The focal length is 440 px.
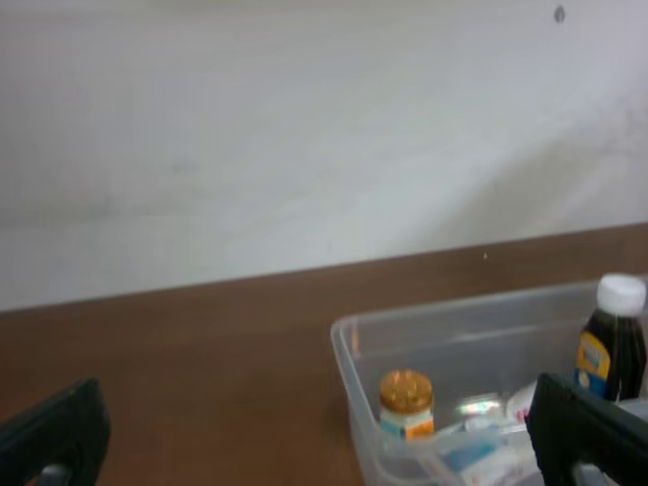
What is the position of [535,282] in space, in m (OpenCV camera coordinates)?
(0.282, 0.053, 0.582)

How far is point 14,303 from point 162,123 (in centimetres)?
32.3

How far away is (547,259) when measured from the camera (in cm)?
64.3

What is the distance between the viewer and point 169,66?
541 millimetres

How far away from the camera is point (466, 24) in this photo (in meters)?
0.595

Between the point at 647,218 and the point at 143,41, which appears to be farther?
the point at 647,218

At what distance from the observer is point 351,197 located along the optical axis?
643mm

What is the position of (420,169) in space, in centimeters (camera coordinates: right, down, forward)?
(14.3, -10.9, 65.0)

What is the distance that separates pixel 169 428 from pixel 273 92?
1.360 ft

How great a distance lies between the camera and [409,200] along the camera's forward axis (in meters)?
0.663

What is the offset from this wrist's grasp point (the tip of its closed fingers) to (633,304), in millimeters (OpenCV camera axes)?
(229, 11, 225)

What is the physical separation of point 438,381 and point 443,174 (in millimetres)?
379

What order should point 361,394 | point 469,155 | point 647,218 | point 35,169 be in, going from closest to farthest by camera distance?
point 361,394, point 35,169, point 469,155, point 647,218

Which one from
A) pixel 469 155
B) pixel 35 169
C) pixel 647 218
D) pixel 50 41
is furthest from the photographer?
pixel 647 218

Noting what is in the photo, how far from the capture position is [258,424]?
0.374 metres

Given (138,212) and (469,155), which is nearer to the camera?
(138,212)

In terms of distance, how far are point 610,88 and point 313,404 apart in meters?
0.653

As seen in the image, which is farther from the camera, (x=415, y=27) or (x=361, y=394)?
(x=415, y=27)

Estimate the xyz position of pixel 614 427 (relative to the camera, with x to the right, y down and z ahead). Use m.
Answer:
(0.047, 0.030, 0.069)

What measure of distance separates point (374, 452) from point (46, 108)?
0.541m

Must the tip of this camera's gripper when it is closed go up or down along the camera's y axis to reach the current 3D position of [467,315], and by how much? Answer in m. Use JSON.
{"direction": "down", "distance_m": 0.024}

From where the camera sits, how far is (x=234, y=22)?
539 millimetres

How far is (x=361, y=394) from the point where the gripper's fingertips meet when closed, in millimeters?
179

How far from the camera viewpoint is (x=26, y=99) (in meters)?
0.521

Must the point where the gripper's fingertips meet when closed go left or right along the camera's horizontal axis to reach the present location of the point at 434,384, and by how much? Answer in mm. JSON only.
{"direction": "right", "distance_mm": 92}

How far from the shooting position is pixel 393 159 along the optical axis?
0.637 m

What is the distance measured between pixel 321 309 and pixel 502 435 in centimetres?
33.5
